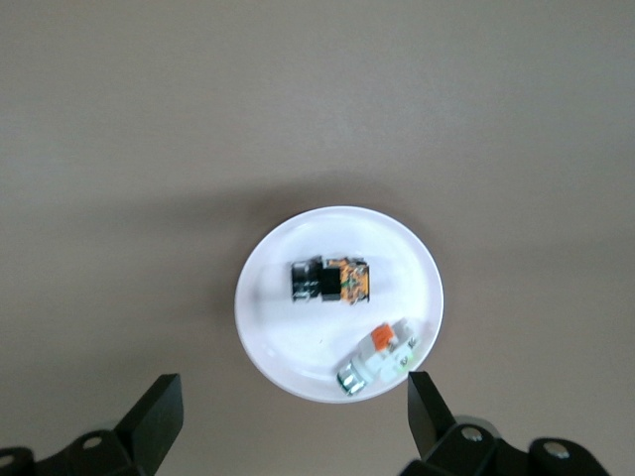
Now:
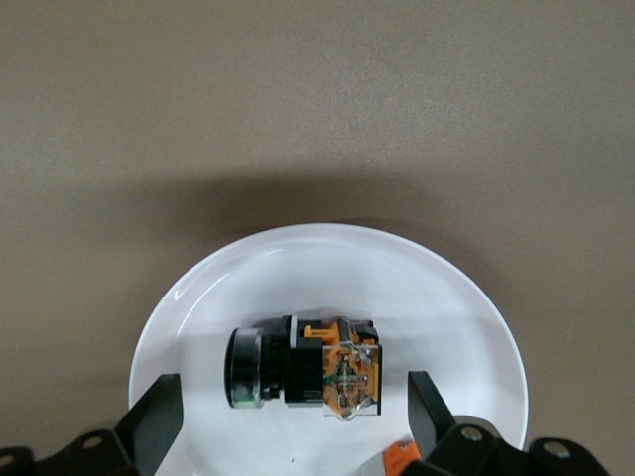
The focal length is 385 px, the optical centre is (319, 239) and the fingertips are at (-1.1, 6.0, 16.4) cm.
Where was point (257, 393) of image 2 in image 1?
[307, 293]
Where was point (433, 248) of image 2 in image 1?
[394, 217]
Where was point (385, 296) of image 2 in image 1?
[369, 245]
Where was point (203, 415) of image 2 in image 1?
[272, 316]
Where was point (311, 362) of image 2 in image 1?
[334, 275]
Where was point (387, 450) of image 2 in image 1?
[373, 331]
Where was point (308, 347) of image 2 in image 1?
[332, 268]
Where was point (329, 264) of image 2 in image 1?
[340, 228]
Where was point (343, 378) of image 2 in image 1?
[350, 283]
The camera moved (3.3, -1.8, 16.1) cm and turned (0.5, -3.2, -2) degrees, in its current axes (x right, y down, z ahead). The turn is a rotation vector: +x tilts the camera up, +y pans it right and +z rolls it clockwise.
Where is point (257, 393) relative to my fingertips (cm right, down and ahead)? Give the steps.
Same point in image 1: (307, 293)
Lens distortion: small
Without the rotation = (307, 293) rotated by (-0.5, 3.2, 2) degrees = (327, 296)
Disparity in y = 296 - 393 = -97 px
Pixels from centre = 296 - 239 = 57 px
Depth = (focal length * move down - pixels from centre * move ahead) / disparity = (385 * (-1.8) - 57 * 16.1) / (-97) = (-693 - 917.7) / (-97) = -1610.7 / (-97) = 16.6 cm
Right of the camera = (x - centre x) * depth / focal length = (257 - 319) * 16.6 / 385 = -2.7 cm
Down from the camera = (y - centre y) * depth / focal length = (393 - 239) * 16.6 / 385 = 6.6 cm
From the fingertips = (right, down, depth) - fingertips = (-2.7, 6.6, 16.6) - (-1.1, 6.0, 16.4) = (-1.6, 0.6, 0.2) cm
Would the fingertips close on that exact spot? yes
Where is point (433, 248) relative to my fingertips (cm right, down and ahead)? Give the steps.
Same point in image 1: (394, 217)
Lens distortion: small
Without the rotation = (394, 217) rotated by (-0.5, 3.2, 2) degrees = (417, 223)
Disparity in y = 223 - 248 = -25 px
Pixels from centre = 223 - 239 = -16 px
Depth = (focal length * move down - pixels from centre * move ahead) / disparity = (385 * (-1.8) - (-16) * 16.1) / (-25) = (-693 - (-257.6)) / (-25) = -435.4 / (-25) = 17.4 cm
Right of the camera = (x - centre x) * depth / focal length = (433 - 319) * 17.4 / 385 = 5.2 cm
Down from the camera = (y - centre y) * depth / focal length = (248 - 239) * 17.4 / 385 = 0.4 cm
From the fingertips = (right, down, depth) - fingertips = (5.2, 0.4, 17.4) - (-1.1, 6.0, 16.4) = (6.3, -5.6, 1.0) cm
Would the fingertips close on that exact spot? no
